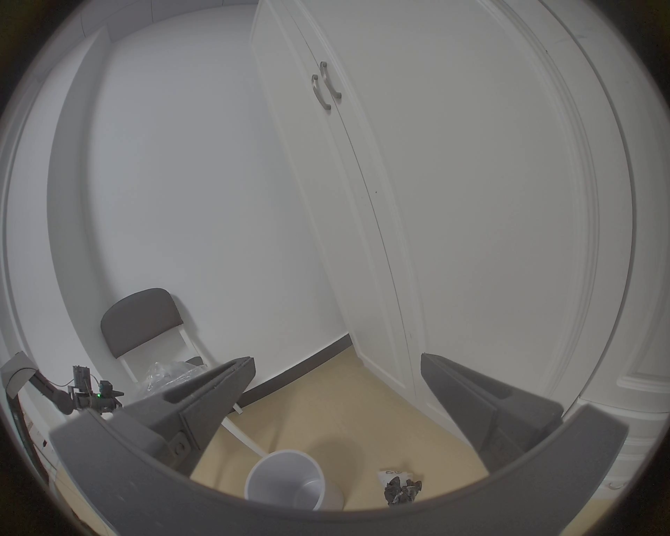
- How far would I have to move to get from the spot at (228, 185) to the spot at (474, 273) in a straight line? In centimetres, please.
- 94.8 centimetres
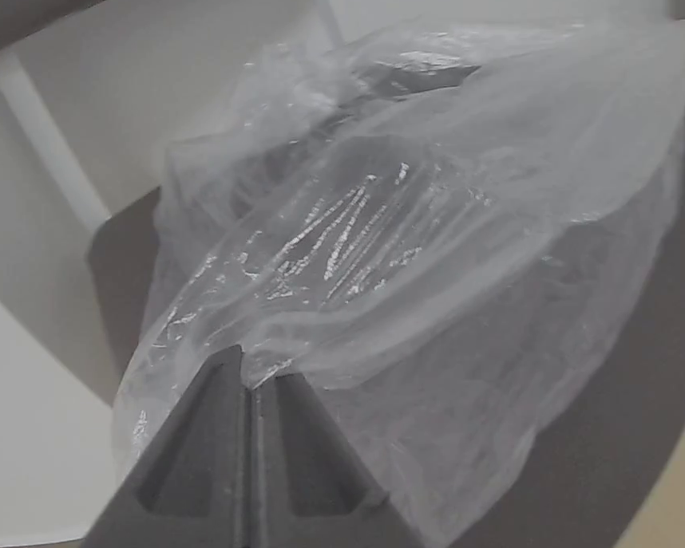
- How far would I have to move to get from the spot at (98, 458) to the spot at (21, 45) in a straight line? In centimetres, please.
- 38.0 centimetres
